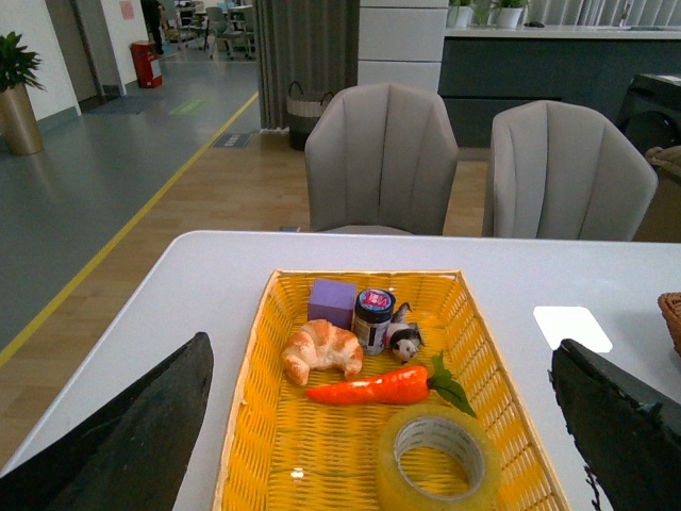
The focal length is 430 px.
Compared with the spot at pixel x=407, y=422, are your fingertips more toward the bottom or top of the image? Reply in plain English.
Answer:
The fingertips are closer to the top edge than the spot at pixel x=407, y=422.
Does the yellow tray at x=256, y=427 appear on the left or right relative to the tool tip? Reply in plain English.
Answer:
Should be left.
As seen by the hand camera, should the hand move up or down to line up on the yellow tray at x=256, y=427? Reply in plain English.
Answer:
Should be down.
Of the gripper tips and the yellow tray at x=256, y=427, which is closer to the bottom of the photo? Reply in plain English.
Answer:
The yellow tray at x=256, y=427 is closer to the bottom edge than the gripper tips.
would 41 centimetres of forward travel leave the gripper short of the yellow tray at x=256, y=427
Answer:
No
